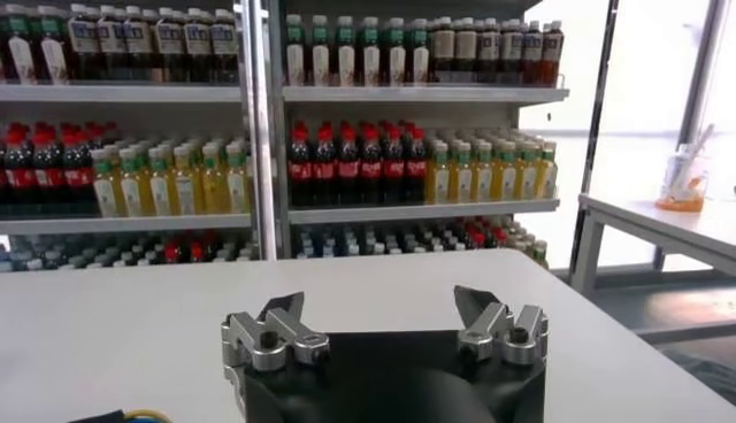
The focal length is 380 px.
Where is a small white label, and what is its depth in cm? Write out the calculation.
Location: (320, 52)
Edge pixels: (321, 45), (321, 85)
Size in pixels = 85 − 45 = 40 px
True size ≈ 11.1 cm
Distance from the camera = focal length × true size / size in pixels = 380 × 11.1 / 40 = 105.5 cm
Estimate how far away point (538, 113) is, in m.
1.555
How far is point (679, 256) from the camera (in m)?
2.209
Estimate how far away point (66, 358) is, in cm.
38.4
